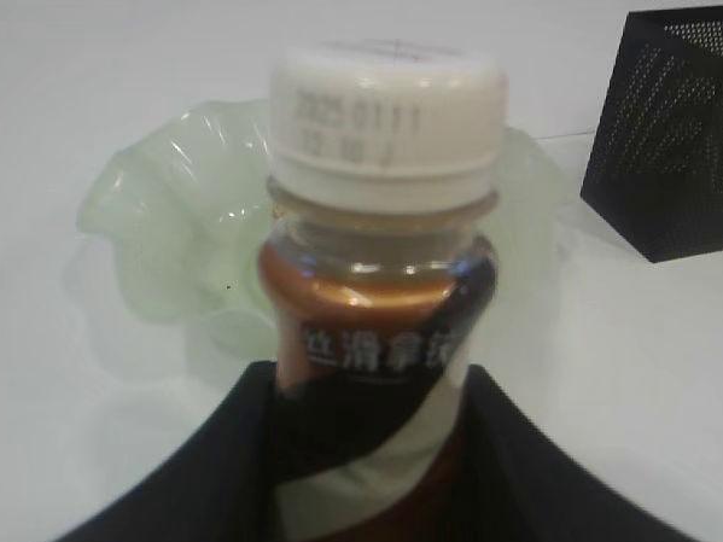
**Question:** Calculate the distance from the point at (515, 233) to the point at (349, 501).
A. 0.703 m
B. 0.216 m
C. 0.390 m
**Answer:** B

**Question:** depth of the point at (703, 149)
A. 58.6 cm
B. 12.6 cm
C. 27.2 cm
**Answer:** C

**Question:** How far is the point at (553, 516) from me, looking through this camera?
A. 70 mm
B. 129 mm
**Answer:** A

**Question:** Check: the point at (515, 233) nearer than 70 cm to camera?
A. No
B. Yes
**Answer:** B

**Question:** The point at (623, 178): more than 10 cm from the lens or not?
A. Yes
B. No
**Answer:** A

